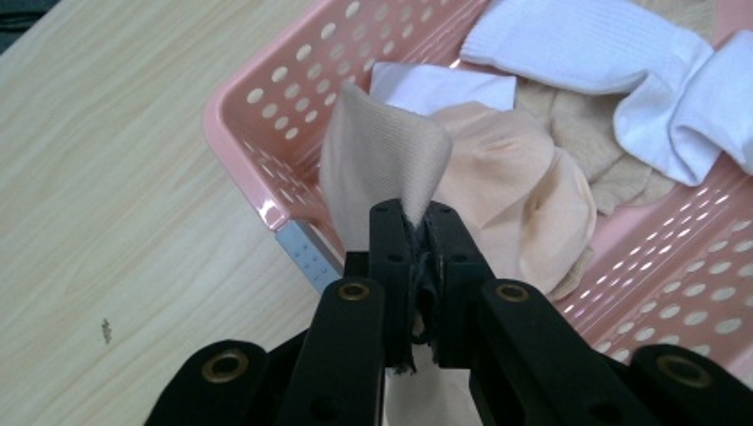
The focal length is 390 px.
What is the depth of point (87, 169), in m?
0.264
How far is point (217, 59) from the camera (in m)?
0.263
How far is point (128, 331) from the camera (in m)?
0.245
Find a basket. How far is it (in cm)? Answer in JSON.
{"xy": [665, 290], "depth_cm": 19.1}
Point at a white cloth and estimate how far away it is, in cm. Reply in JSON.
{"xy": [421, 87], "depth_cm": 22.2}
